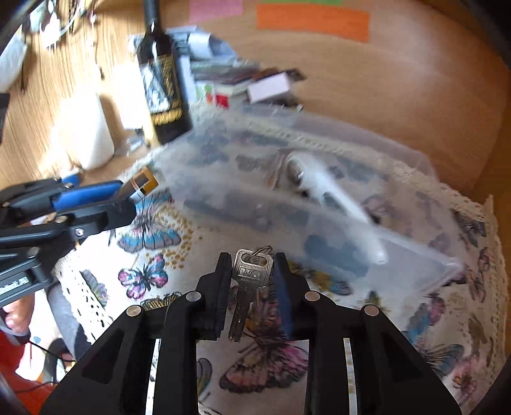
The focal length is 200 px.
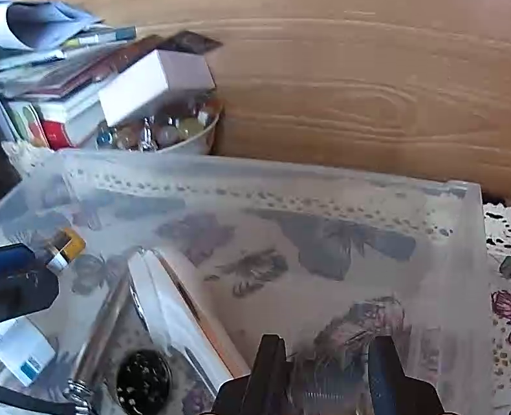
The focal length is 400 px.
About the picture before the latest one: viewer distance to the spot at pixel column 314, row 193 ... 19 cm
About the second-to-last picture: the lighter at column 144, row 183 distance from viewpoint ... 11 cm
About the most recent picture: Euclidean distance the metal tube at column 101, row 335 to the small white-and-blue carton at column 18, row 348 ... 5 cm
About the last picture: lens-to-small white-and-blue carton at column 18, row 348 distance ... 18 cm
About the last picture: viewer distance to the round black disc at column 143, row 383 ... 17 cm
